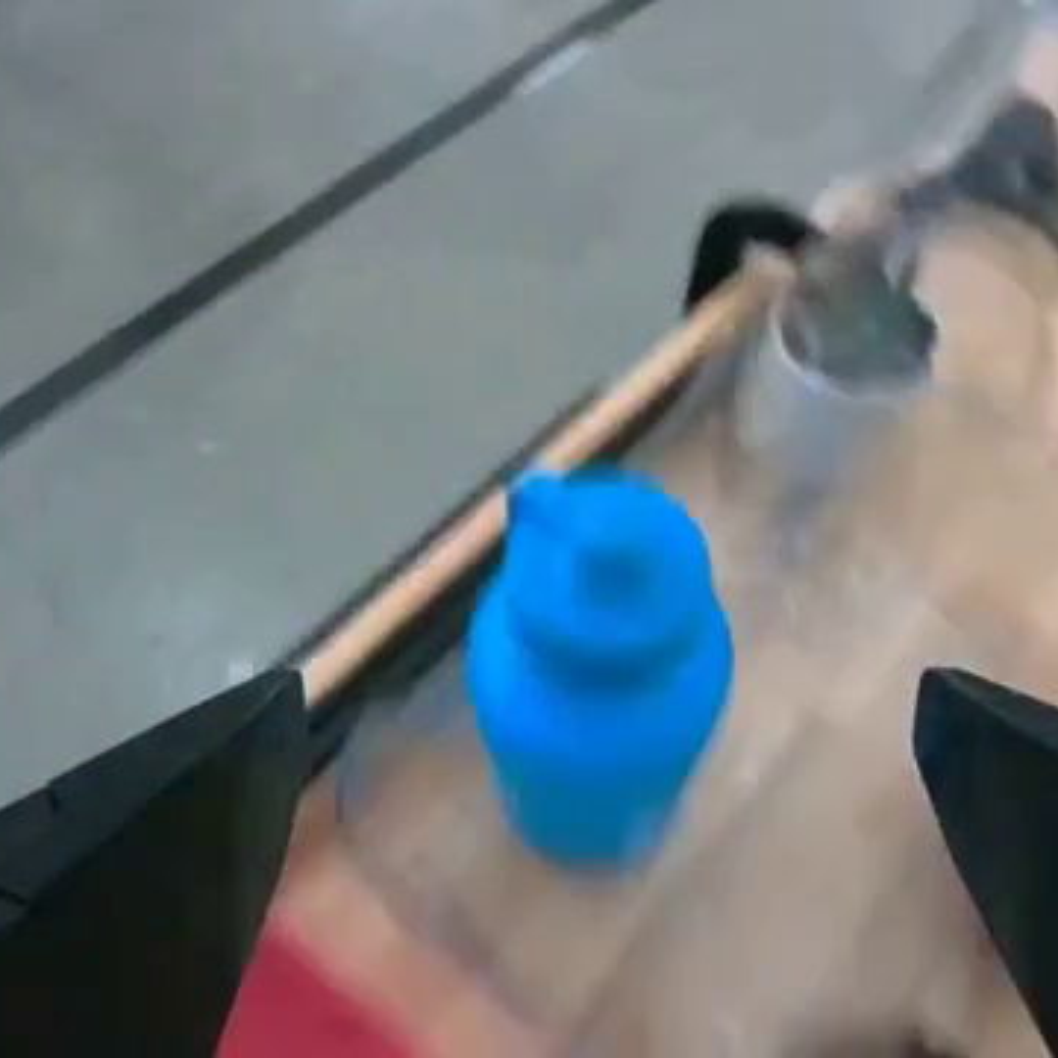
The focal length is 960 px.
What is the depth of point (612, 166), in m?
1.831
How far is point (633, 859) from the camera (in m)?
0.358
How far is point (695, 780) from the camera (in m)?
0.374
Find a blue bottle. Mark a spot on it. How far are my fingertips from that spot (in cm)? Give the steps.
Where the fingertips would meet: pixel (619, 704), depth: about 11.0 cm
Blue bottle: pixel (598, 662), depth: about 21.4 cm
Forward = object depth - fingertip depth = 21.4 - 11.0 = 10.4 cm
Right of the fingertips: about 0.5 cm
Down from the fingertips: about 0.9 cm
Total distance = sqrt(forward^2 + right^2 + down^2) = sqrt(10.4^2 + 0.5^2 + 0.9^2) = 10.5 cm
